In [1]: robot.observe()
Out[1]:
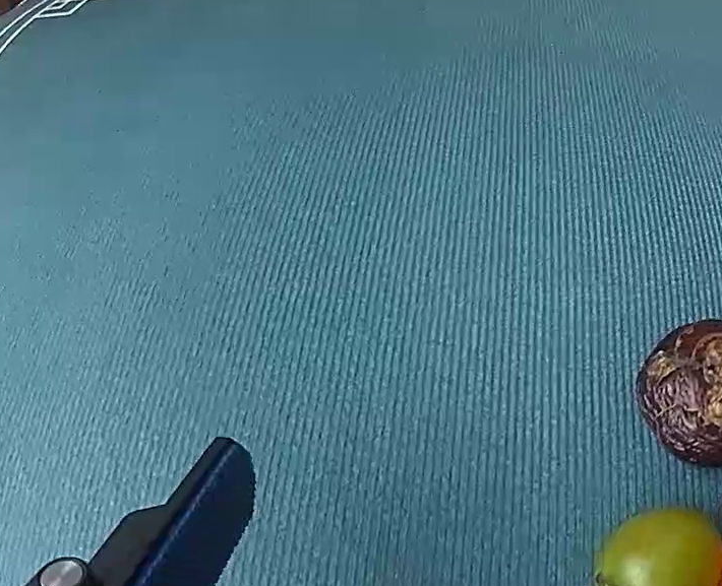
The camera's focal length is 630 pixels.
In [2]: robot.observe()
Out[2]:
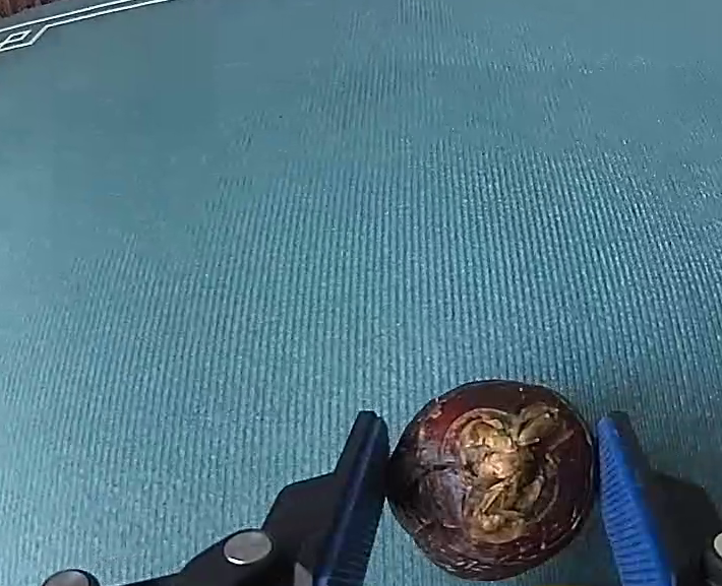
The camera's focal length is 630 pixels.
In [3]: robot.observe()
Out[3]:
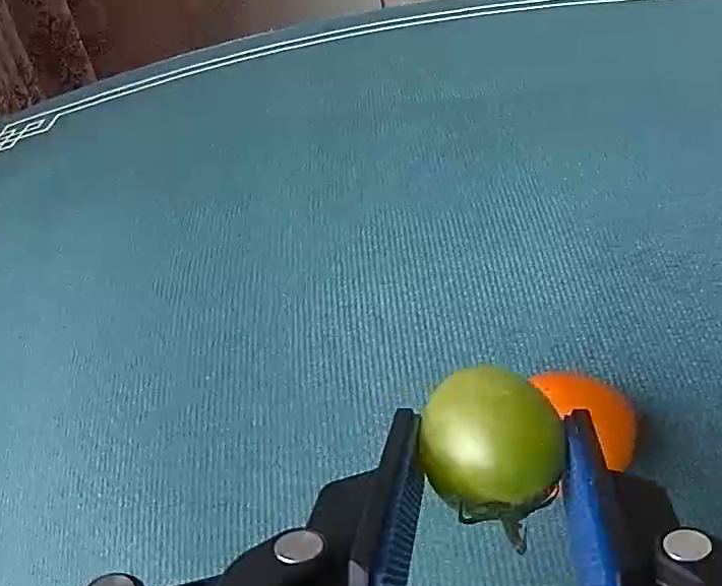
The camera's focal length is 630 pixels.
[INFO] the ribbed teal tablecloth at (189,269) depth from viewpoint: 0.273 meters.
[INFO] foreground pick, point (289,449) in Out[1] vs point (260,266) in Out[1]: Point (289,449) in Out[1].
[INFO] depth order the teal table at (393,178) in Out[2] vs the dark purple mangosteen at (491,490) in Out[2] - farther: The teal table.
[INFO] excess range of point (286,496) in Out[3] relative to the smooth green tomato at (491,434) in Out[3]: 0.093 meters.
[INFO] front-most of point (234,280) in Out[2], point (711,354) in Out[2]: Point (711,354) in Out[2].
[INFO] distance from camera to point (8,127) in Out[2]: 0.257 meters.
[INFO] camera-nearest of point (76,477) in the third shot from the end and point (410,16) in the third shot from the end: Point (76,477) in the third shot from the end.
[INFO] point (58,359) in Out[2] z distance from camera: 0.183 meters.
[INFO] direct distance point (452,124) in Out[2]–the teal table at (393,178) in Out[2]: 0.035 meters.
